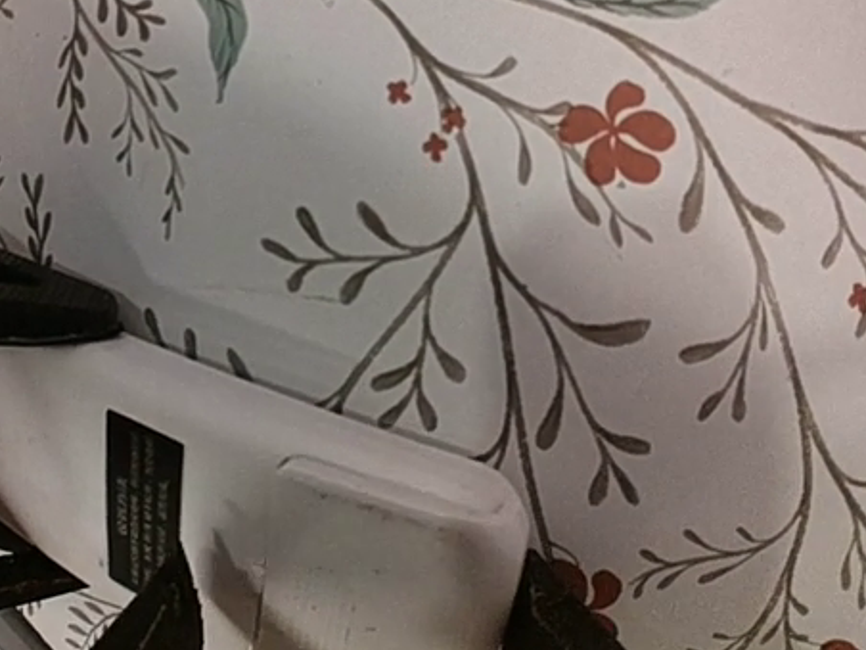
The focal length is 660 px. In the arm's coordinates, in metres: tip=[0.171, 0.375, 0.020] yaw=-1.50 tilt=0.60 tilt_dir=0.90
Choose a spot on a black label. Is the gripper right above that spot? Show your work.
Black label: at (142, 457)
Where the gripper would land: (348, 585)
Gap right in the picture: about -0.034 m
Gap up in the picture: about 0.018 m
Picture right, in the arm's axes = (cos(yaw), sin(yaw)) = (cos(-1.50), sin(-1.50)) = (0.071, -0.997)
Picture up, in the arm's axes = (-sin(yaw), cos(yaw)) = (0.997, 0.071)
Move = gap right * picture right + gap up * picture up = -0.034 * (0.071, -0.997) + 0.018 * (0.997, 0.071) = (0.016, 0.035) m
New position = tip + move = (0.171, 0.375) + (0.016, 0.035) = (0.187, 0.410) m
Length of the move = sqrt(0.016^2 + 0.035^2) = 0.038 m
Lined up (within 0.02 m)? 0.038 >= 0.02, so no
